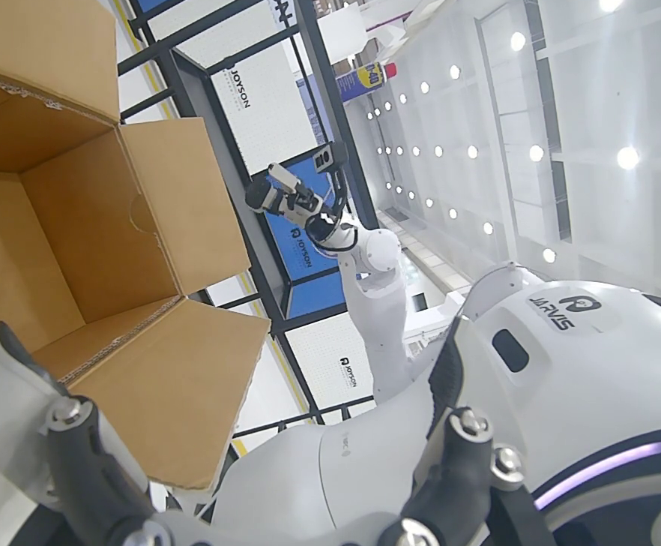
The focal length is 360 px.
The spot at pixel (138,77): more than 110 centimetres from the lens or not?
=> Yes.
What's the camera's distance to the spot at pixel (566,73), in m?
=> About 4.443 metres.
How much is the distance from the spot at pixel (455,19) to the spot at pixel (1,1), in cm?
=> About 634.6 centimetres.
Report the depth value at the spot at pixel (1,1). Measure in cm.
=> About 23.9 centimetres.
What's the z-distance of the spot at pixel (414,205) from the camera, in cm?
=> About 702.7 centimetres.
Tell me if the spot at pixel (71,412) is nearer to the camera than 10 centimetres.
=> Yes.
